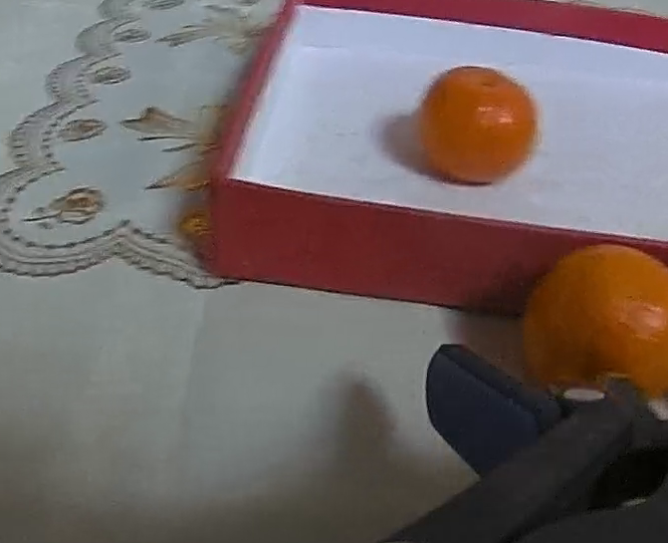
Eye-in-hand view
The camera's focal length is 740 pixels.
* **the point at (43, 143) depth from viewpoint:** 26.6 centimetres
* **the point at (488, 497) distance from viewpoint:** 7.8 centimetres
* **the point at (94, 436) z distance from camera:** 16.7 centimetres
